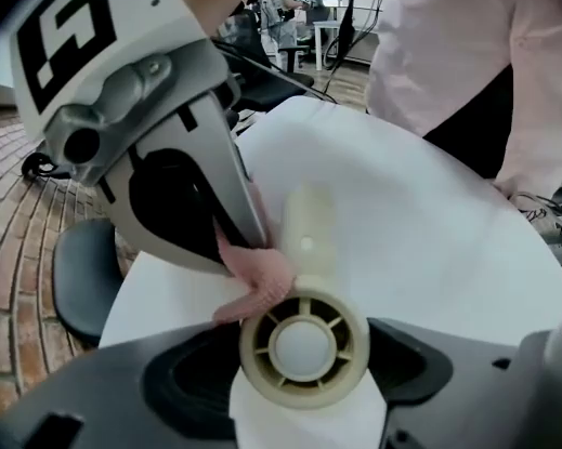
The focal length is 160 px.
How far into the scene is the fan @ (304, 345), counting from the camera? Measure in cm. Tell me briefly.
Close to 7.9 cm.

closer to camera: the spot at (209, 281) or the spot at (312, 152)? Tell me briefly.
The spot at (209, 281) is the nearer one.

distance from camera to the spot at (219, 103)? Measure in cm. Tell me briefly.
The spot at (219, 103) sits about 7.7 cm away.

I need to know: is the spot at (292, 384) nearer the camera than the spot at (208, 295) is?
Yes

